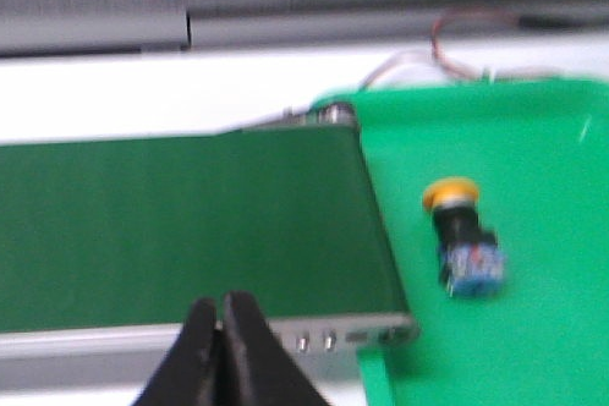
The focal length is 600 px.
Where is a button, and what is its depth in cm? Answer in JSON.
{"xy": [464, 235], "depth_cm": 38.0}
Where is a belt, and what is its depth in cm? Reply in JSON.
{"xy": [99, 230], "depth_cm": 34.9}
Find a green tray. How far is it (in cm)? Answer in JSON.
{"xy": [515, 389], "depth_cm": 34.3}
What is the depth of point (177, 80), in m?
0.544
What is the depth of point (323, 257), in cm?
33.1
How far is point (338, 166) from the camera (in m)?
0.375
